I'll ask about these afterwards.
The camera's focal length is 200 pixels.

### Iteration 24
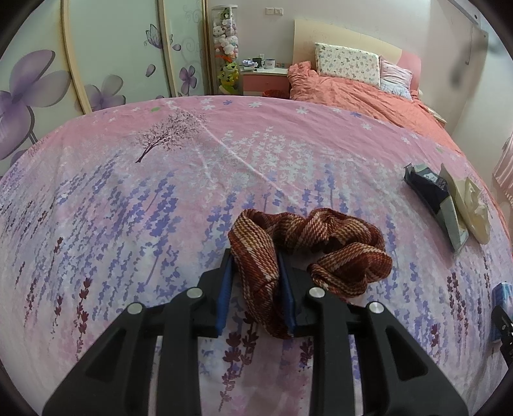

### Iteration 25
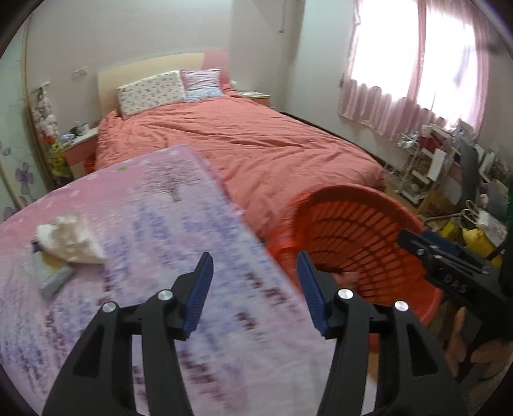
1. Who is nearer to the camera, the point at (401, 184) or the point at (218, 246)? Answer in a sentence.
Between the point at (401, 184) and the point at (218, 246), the one more in the foreground is the point at (218, 246).
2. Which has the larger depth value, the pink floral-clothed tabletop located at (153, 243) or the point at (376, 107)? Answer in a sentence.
Between the pink floral-clothed tabletop located at (153, 243) and the point at (376, 107), the one lying at greater depth is the point at (376, 107).
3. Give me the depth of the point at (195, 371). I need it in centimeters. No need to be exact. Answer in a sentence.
The picture puts the point at (195, 371) at a depth of 11 cm.
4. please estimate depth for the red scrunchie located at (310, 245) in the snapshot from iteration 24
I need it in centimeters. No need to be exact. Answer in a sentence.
The scene depth at the red scrunchie located at (310, 245) in the snapshot from iteration 24 is 11 cm.
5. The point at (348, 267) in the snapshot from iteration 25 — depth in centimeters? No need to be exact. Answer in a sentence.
The range from the camera to the point at (348, 267) in the snapshot from iteration 25 is 43 cm.
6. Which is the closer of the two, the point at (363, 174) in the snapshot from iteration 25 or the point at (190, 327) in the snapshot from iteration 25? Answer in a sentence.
From the camera's viewpoint, the closer of the point at (363, 174) in the snapshot from iteration 25 and the point at (190, 327) in the snapshot from iteration 25 is the point at (190, 327) in the snapshot from iteration 25.
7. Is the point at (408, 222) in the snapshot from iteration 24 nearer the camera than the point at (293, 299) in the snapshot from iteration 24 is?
no
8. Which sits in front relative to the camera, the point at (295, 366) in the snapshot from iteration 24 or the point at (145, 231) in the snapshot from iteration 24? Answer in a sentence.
Of the point at (295, 366) in the snapshot from iteration 24 and the point at (145, 231) in the snapshot from iteration 24, nearest the camera position is the point at (295, 366) in the snapshot from iteration 24.
